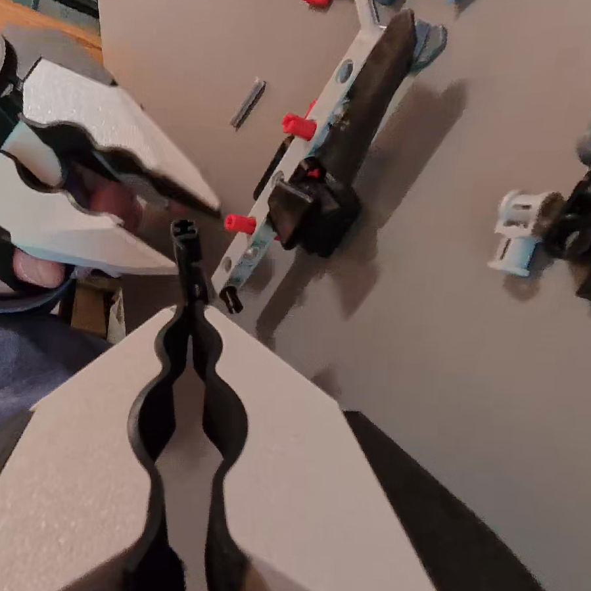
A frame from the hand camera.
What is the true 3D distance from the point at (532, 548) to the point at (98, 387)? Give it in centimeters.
roughly 8.5 cm
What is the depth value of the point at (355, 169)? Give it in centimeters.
roughly 15.3 cm
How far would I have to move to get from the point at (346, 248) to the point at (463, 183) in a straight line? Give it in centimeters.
roughly 3.8 cm
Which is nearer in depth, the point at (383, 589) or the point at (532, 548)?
the point at (383, 589)
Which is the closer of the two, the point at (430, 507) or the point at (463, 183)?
the point at (430, 507)
